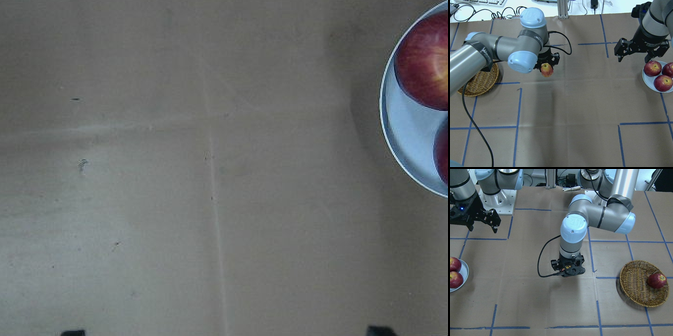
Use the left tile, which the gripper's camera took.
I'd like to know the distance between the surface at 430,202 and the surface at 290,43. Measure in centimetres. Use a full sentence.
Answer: The distance from the surface at 430,202 to the surface at 290,43 is 20.0 centimetres.
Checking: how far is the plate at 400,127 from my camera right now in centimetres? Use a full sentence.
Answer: Seen from the camera, the plate at 400,127 lies at a depth of 42.5 centimetres.
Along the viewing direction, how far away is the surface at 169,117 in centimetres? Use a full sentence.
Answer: The surface at 169,117 is at a depth of 42.0 centimetres.
